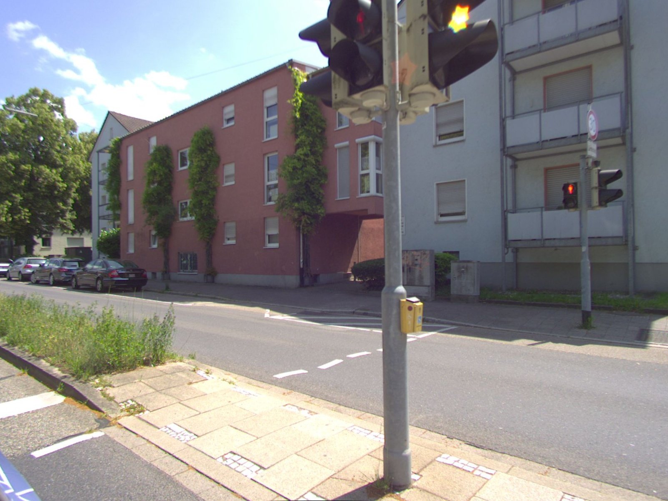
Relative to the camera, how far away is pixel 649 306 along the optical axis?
989 cm

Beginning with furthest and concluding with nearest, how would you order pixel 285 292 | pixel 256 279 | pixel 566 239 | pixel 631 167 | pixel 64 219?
pixel 64 219, pixel 256 279, pixel 285 292, pixel 566 239, pixel 631 167

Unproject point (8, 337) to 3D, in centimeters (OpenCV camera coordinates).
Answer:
(-527, 137, 659)

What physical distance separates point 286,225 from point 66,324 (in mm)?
10724

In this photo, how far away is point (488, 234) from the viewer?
46.7 ft

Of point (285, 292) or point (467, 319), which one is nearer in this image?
point (467, 319)

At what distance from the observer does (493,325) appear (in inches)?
365

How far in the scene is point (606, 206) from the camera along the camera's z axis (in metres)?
8.54

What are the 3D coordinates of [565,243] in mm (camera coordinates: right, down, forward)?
(6380, -183, 11710)

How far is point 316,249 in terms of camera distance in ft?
59.0

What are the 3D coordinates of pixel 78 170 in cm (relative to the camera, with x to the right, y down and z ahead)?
(-2433, -743, 3884)

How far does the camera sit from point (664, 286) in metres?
11.4

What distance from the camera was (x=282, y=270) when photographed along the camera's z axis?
17.5m

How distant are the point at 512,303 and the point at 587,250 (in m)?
3.04

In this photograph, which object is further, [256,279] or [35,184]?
[35,184]

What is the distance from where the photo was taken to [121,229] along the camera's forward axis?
27304mm

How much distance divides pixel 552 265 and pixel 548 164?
9.95 ft

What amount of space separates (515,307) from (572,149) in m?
5.14

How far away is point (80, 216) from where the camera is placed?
45314 mm

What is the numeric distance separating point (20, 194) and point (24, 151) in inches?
149

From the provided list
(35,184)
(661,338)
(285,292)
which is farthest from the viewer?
(35,184)

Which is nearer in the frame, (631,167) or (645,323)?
(645,323)

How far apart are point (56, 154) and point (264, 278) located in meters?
31.8
